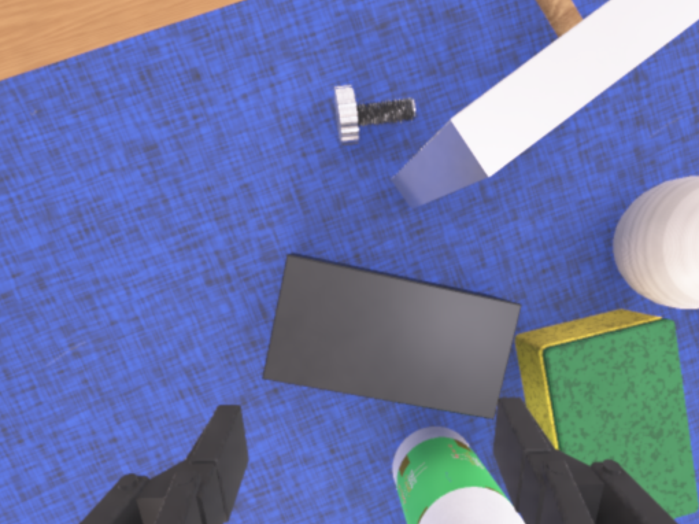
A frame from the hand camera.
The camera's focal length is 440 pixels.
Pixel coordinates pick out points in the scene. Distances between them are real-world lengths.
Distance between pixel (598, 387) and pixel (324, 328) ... 146 millimeters
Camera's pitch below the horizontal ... 86 deg
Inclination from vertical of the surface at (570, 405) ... 90 deg
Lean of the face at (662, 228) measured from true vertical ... 28 deg
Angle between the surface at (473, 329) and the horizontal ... 0 deg
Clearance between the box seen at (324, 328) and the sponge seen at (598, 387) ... 21 millimeters
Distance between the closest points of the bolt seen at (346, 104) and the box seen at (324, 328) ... 59 millimeters
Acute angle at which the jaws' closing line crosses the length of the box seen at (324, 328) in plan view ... 14 deg
